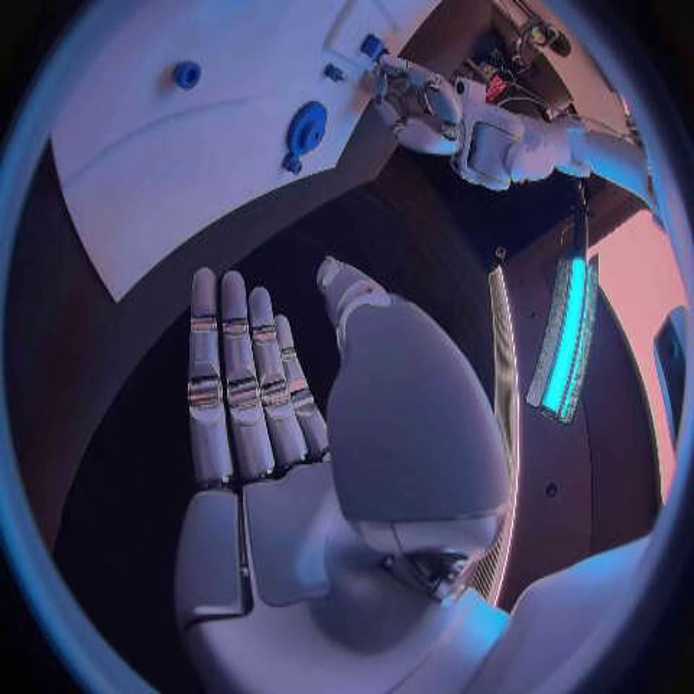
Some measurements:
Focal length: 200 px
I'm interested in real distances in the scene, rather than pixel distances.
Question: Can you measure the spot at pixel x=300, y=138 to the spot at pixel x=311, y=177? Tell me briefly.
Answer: 0.123 m or so.

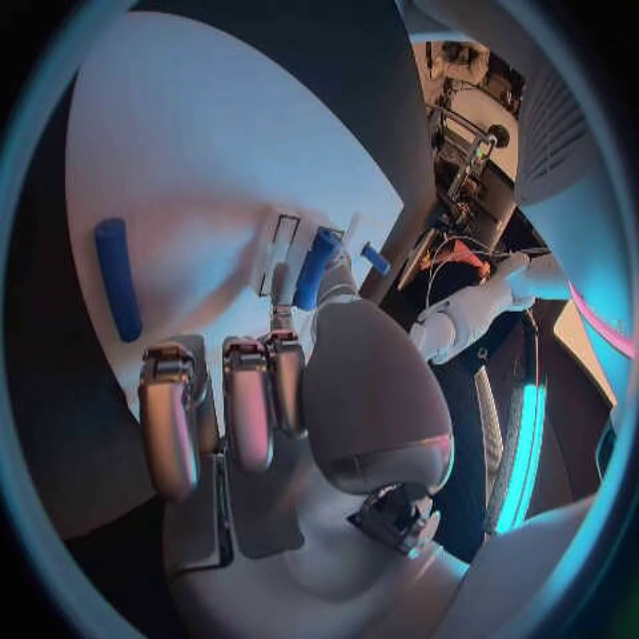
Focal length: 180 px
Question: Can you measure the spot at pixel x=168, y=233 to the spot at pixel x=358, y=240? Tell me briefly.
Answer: 0.213 m or so.

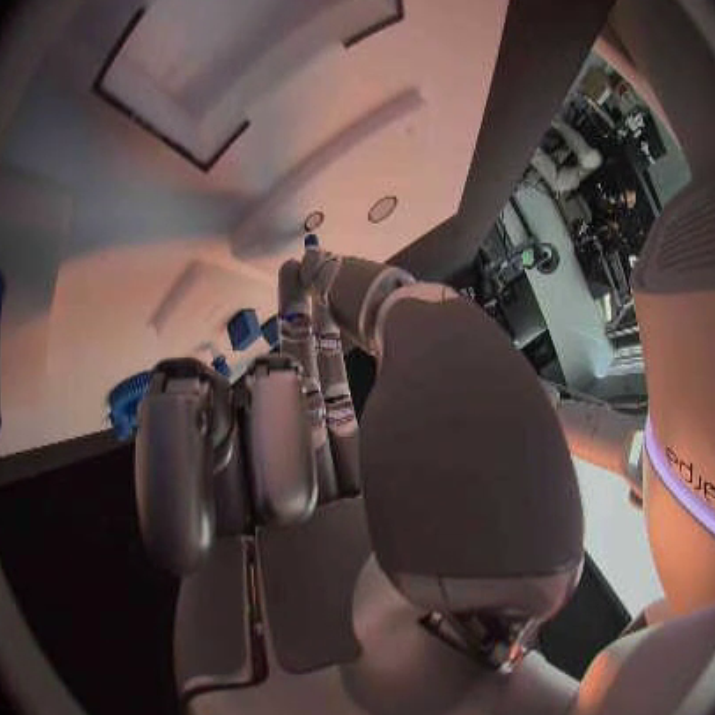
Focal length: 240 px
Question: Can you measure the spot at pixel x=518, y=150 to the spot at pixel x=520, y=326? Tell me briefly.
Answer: 1.360 m or so.

